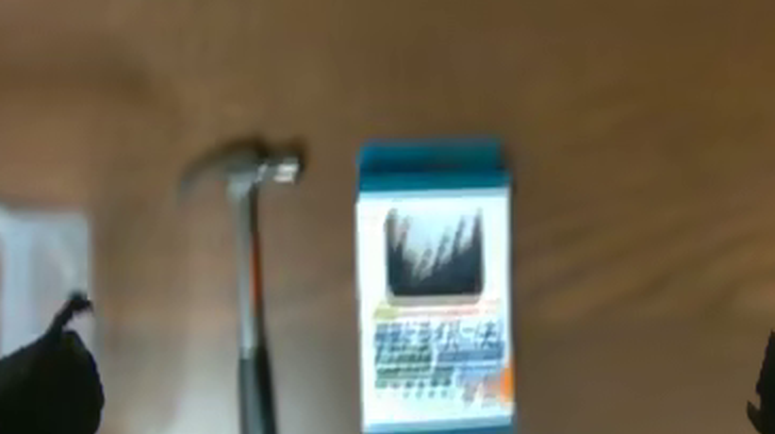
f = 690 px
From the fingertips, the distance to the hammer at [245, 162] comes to 27.2 centimeters.
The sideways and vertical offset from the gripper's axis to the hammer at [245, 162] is 9.1 centimeters left and 8.7 centimeters down.
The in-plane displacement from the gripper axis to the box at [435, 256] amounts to 0.5 centimeters right and 12.8 centimeters down.
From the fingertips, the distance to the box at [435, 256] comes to 25.3 centimeters.
